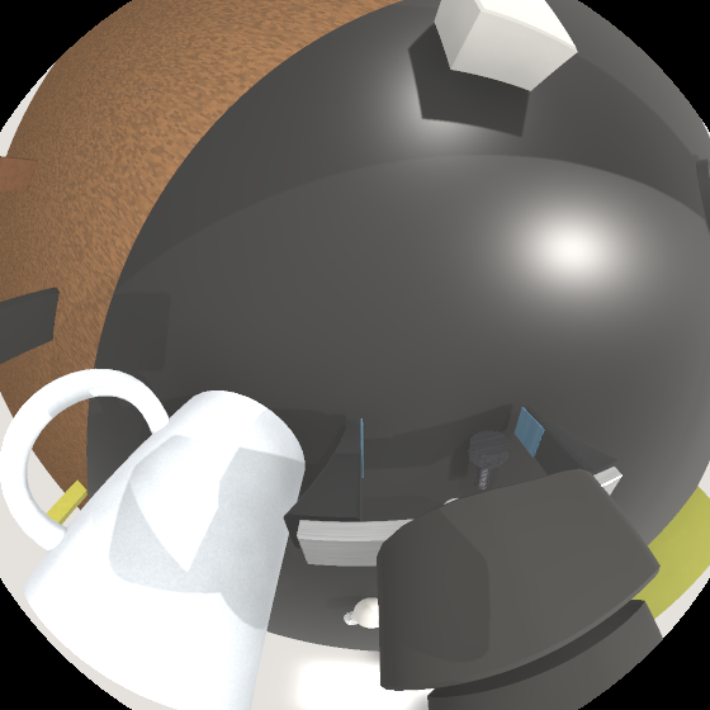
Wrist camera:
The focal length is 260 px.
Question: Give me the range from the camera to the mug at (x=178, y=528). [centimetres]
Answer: About 4.4 cm.

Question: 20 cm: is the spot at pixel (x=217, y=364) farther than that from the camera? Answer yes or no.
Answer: No.

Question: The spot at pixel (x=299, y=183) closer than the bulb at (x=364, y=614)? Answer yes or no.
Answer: Yes.

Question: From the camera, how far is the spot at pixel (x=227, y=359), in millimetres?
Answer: Close to 102 mm.

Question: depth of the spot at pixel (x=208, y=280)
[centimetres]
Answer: 9.1 cm, roughly.

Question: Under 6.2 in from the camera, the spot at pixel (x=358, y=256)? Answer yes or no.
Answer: Yes.

